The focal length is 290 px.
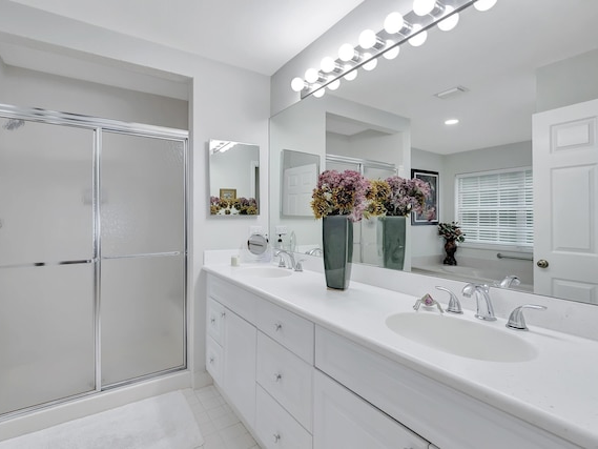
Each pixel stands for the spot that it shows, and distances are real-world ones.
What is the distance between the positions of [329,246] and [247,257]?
3.38 feet

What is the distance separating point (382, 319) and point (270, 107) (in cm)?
200

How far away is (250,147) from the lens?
2.30 m

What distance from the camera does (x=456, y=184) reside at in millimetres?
1263

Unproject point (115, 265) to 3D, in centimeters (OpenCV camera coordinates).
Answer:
(-130, 29, 198)

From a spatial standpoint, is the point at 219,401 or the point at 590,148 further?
the point at 219,401

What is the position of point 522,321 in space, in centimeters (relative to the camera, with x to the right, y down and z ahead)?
(73, 31, 97)

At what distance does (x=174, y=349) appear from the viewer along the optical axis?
2.18m

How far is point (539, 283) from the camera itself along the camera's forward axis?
1028mm

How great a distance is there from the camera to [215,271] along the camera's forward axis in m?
1.87

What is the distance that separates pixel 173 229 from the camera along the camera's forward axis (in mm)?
2184

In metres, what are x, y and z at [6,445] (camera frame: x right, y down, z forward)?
(-1.59, 1.20, 1.50)

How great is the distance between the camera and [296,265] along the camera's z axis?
1.99 m

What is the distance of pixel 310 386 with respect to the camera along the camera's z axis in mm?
1081

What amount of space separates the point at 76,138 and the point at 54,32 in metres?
0.60

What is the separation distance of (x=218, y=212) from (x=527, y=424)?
196 cm

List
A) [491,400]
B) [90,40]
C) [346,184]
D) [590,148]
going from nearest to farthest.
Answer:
[491,400], [590,148], [346,184], [90,40]

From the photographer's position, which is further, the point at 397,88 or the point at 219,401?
the point at 219,401

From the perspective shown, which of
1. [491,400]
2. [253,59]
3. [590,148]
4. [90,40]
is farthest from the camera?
[253,59]

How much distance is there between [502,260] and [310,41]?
5.82 ft

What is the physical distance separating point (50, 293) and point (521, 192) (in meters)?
2.61

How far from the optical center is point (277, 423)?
1.25 m

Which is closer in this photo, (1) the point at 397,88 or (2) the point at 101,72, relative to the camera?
(1) the point at 397,88
